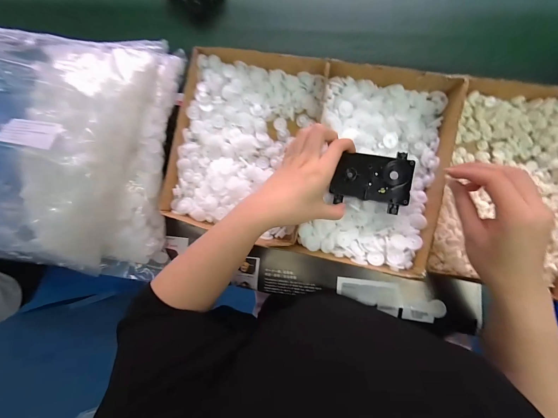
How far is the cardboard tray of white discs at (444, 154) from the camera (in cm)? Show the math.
Opposite edges: (392, 67), (354, 264)
Actual size ≈ 27.8 cm
Size in the image = √((392 − 354)² + (264 − 67)²) = 201 px
Focal length ≈ 260 px
Depth = focal length × actual size / size in the image = 260 × 27.8 / 201 = 36.0 cm
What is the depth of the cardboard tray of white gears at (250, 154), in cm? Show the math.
Opposite edges: (245, 50), (206, 229)
Actual size ≈ 27.6 cm
Size in the image = √((245 − 206)² + (229 − 50)²) = 183 px
Depth = focal length × actual size / size in the image = 260 × 27.6 / 183 = 39.2 cm
